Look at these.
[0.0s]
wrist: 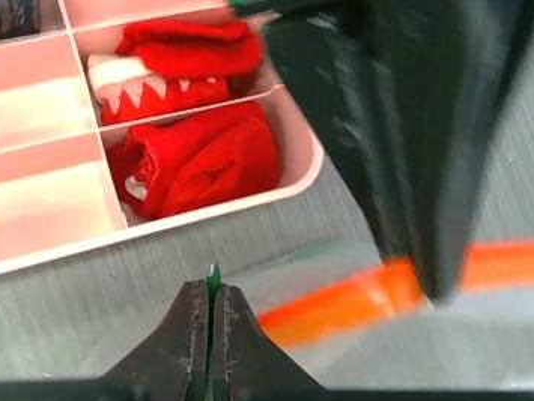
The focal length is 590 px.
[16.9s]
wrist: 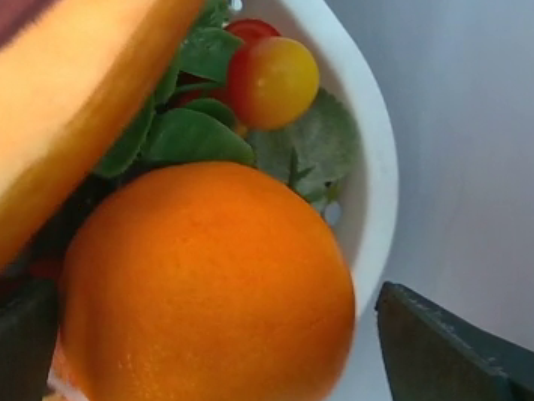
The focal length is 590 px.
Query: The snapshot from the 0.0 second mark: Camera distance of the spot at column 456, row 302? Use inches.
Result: 17.3
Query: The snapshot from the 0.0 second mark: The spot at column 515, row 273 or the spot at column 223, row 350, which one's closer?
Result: spot at column 223, row 350
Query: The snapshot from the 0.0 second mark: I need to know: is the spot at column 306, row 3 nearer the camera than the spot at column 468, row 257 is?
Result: Yes
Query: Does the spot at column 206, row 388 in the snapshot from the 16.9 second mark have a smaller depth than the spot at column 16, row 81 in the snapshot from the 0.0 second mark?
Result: Yes
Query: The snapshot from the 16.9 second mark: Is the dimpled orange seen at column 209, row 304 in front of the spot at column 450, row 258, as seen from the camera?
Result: Yes
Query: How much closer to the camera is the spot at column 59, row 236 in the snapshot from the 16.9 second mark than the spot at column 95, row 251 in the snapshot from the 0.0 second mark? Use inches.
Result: 8.8
